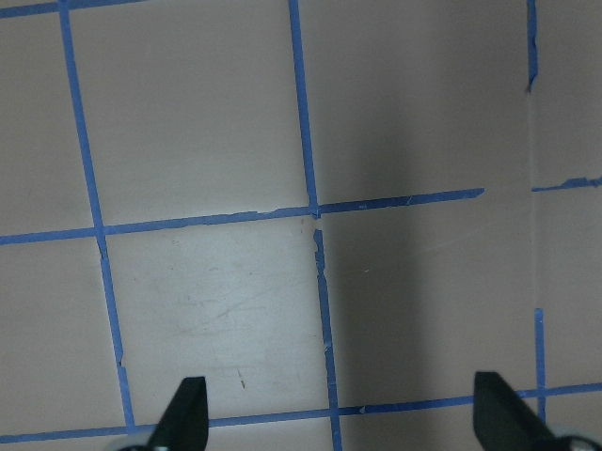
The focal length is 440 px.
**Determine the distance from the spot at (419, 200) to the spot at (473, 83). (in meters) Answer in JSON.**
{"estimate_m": 0.136}

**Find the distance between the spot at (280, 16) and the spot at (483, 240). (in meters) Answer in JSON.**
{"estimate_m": 0.326}

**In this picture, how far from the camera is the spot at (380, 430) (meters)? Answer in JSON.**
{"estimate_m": 0.516}

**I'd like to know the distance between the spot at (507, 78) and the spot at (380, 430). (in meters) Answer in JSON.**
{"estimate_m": 0.424}

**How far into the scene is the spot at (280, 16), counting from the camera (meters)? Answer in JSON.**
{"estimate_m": 0.456}

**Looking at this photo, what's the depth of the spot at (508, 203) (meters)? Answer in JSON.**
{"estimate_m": 0.479}

